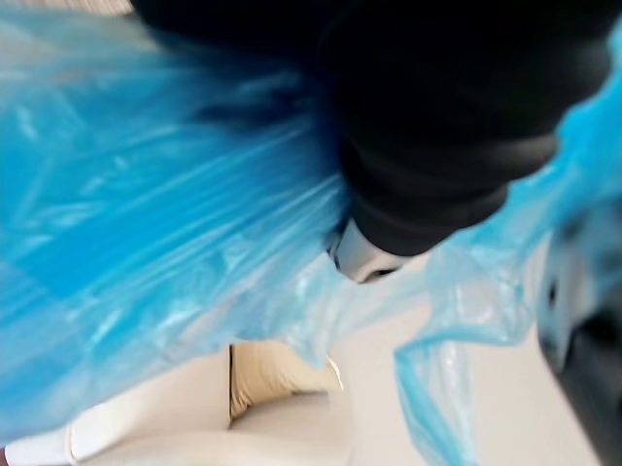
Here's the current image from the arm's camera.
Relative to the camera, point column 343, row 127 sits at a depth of 6.4 cm.
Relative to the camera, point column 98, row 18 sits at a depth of 6.8 cm.
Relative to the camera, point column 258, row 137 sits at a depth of 7.9 cm.
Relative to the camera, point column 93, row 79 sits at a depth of 6.8 cm.
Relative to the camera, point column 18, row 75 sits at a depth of 6.3 cm.
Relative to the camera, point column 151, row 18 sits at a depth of 6.5 cm.
